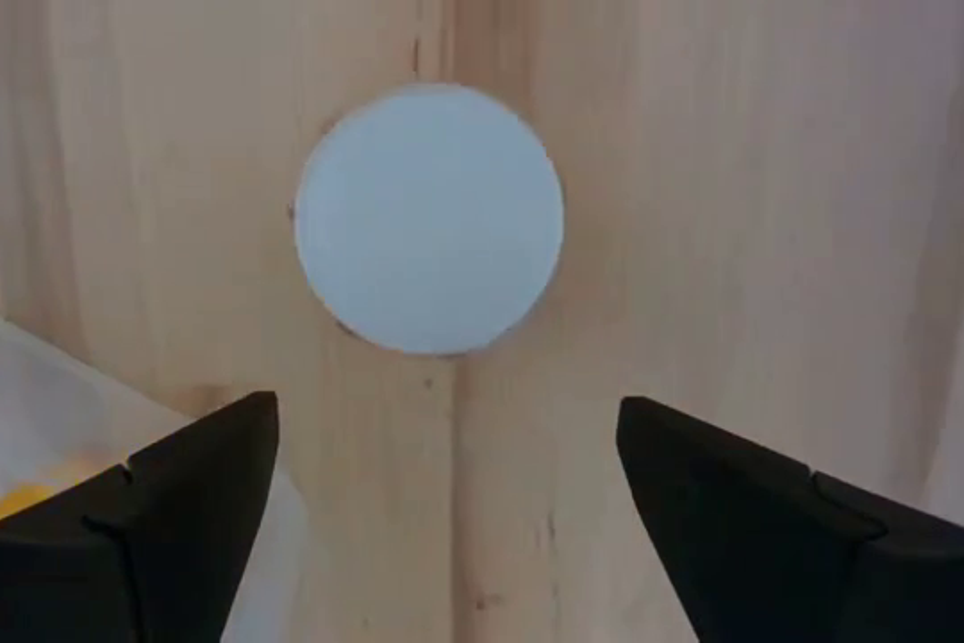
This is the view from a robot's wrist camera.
**Grasp planning: width of the medicine bottle @ (x=431, y=218)? [centimeters]**
5 cm

**Depth estimate for the medicine bottle @ (x=431, y=218), please. [centimeters]**
10 cm

